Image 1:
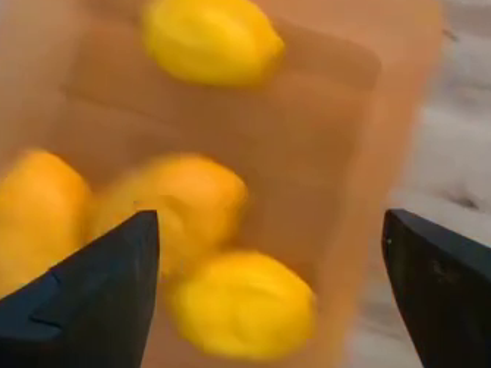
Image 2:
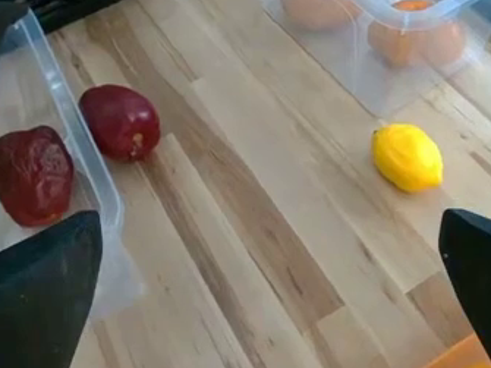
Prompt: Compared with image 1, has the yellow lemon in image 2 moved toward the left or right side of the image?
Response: Right

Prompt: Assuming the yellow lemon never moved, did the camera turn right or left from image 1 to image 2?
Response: Left

